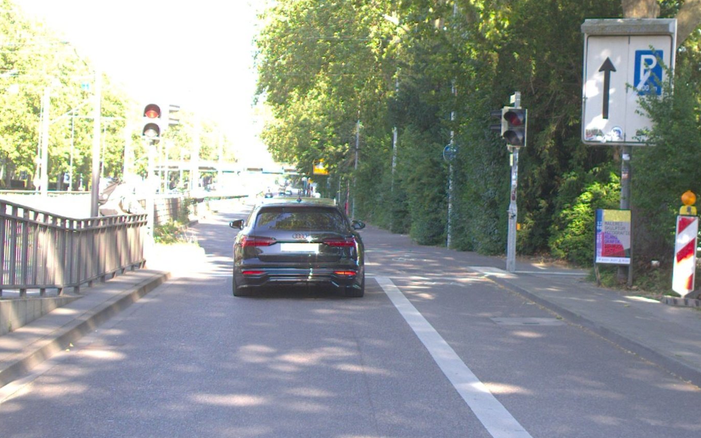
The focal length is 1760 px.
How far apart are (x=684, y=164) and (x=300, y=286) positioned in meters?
6.03

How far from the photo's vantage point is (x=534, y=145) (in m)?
34.5

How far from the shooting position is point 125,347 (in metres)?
18.3

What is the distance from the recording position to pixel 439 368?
1617 cm

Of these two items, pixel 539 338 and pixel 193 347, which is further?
pixel 539 338

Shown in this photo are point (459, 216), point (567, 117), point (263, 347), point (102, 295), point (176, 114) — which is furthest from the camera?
point (459, 216)

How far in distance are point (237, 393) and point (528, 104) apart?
21.8 meters

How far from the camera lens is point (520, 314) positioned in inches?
929

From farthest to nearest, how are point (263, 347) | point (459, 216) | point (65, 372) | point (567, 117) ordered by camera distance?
1. point (459, 216)
2. point (567, 117)
3. point (263, 347)
4. point (65, 372)

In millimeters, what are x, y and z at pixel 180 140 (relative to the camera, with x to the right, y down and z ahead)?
(-3362, -1550, 34785)

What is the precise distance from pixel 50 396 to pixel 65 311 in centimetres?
596

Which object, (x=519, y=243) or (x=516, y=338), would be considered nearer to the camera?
(x=516, y=338)

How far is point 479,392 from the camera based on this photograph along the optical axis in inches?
562

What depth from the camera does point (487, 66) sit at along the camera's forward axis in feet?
138

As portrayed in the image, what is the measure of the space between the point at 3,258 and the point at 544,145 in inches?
964

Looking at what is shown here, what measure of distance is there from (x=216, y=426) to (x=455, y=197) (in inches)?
1704

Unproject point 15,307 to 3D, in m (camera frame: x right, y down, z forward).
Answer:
(-3.25, 0.85, 17.10)

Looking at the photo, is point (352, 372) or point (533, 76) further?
point (533, 76)

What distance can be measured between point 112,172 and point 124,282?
200 cm

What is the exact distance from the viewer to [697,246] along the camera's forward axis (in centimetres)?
2480

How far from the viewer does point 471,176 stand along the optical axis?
5232cm

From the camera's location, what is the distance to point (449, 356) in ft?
57.0

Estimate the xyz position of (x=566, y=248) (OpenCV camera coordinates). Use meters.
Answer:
(4.79, 0.65, 39.13)
